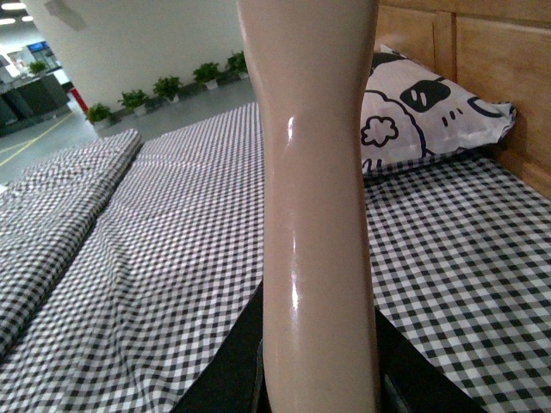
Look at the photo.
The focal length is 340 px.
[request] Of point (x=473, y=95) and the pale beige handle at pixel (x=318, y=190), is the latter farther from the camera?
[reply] Nope
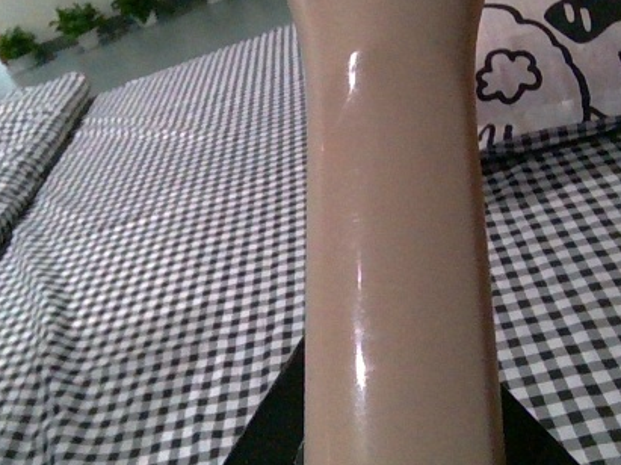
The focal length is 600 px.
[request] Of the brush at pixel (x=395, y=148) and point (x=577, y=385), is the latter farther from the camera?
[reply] Yep
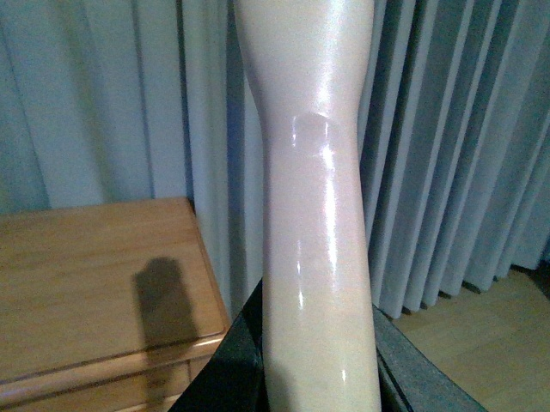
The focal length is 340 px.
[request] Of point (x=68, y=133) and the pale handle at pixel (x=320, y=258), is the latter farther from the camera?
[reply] Nope
